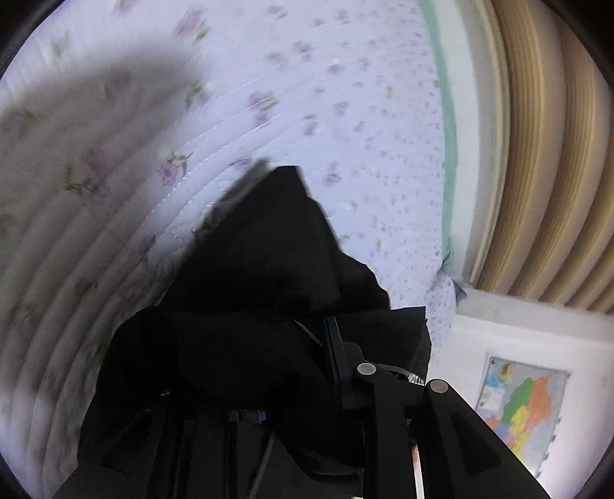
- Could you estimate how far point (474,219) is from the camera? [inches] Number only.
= 28.8
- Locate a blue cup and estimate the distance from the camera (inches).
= Not in view
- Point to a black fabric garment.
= (269,246)
